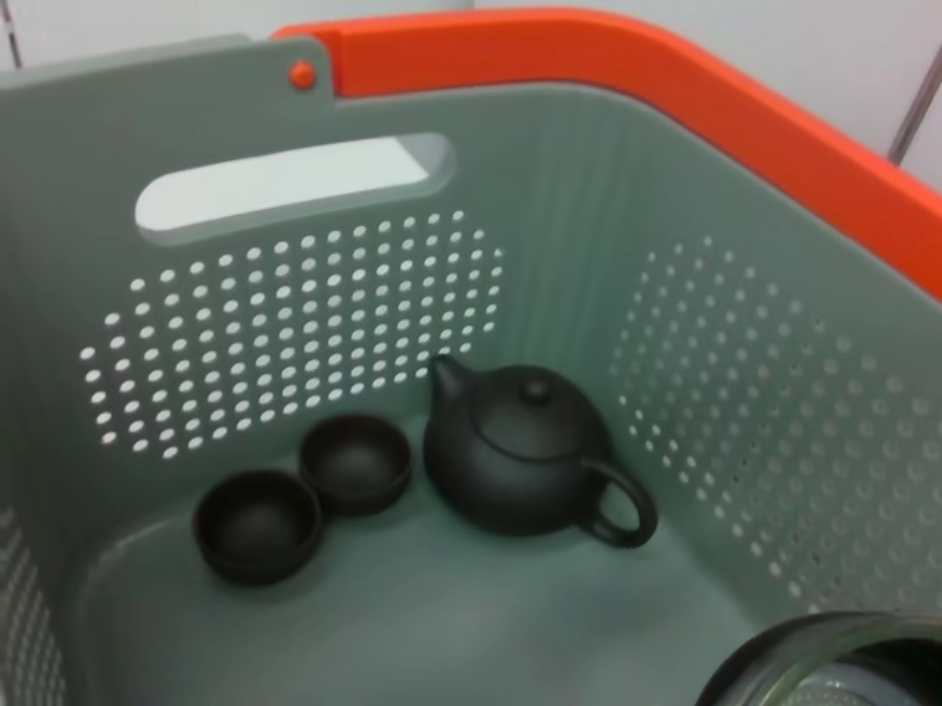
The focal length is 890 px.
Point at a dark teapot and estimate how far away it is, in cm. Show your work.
Location: (518, 447)
Endpoints: (534, 534), (551, 371)
Size in pixels = √((551 - 534)² + (534 - 371)²) = 164 px
True size ≈ 6.9 cm
Depth = focal length · true size / size in pixels = 890 · 6.9 / 164 = 37.4 cm
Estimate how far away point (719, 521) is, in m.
0.370
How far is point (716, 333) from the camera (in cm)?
34.2
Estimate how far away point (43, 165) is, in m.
0.249
